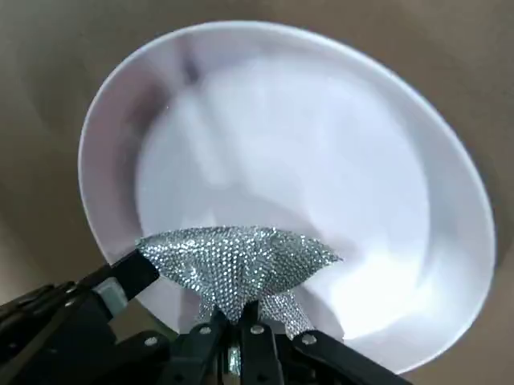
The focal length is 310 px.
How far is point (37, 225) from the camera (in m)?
0.246
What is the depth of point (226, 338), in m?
0.116
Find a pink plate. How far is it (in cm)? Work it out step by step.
Position in the image: (320, 161)
Edges: (92, 102), (494, 256)
Apparent size = √((494 − 92)² + (256 − 102)²) = 430 px
Real size ≈ 16.4 cm
Depth = focal length × real size / apparent size = 310 × 16.4 / 430 = 11.8 cm
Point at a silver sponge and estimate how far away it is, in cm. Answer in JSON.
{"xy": [234, 261], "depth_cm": 12.3}
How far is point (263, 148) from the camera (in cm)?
13.8
